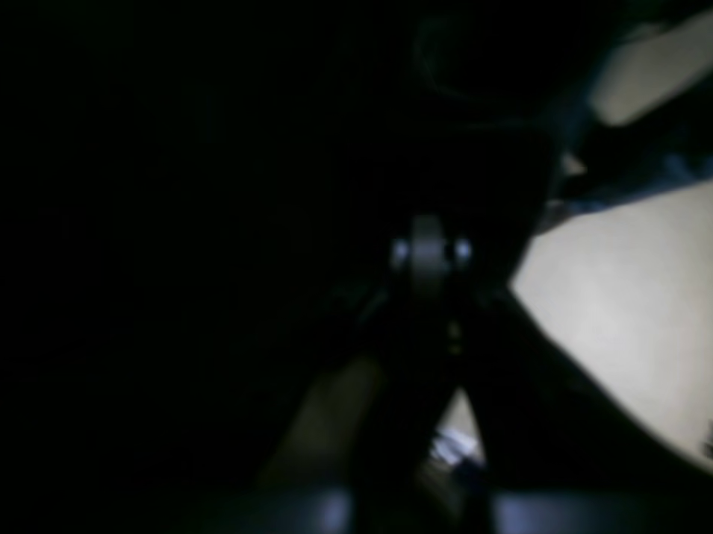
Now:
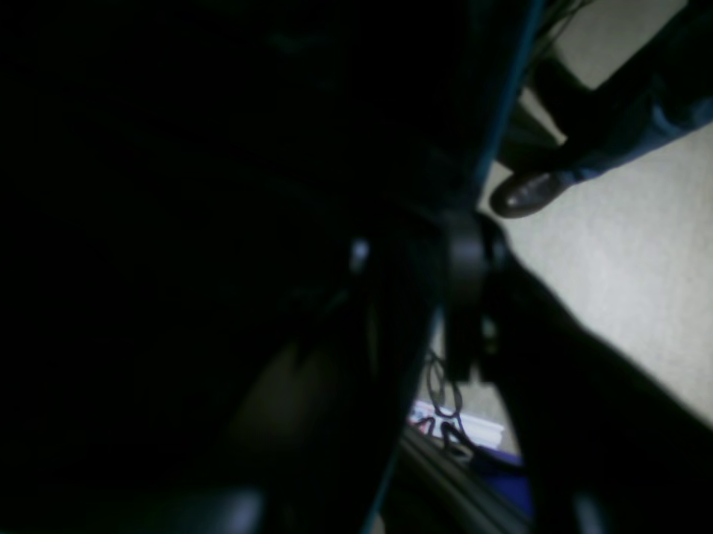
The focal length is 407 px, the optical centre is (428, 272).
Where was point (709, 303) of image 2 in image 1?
[689, 350]
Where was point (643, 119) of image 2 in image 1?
[656, 162]
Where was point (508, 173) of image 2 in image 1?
hidden
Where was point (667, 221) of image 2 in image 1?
[661, 264]
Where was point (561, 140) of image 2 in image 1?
[579, 170]
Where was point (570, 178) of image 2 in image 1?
[578, 208]
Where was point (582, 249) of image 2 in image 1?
[578, 278]
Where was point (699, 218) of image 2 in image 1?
[692, 266]
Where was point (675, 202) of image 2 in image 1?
[672, 247]
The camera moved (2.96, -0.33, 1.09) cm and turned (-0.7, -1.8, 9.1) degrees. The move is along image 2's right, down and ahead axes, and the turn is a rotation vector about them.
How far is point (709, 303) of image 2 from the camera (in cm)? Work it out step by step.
Same point in image 1: (689, 350)
Lens distortion: small
Without the rotation = (689, 350) rotated by (0.7, 1.8, -9.1) degrees = (716, 302)
Shift in x = 716 − 709 = 7 px, too small to triangulate
Depth ≈ 139.9 cm
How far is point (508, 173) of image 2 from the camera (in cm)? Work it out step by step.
Same point in image 1: hidden, so can't triangulate
Depth ≈ 120.6 cm
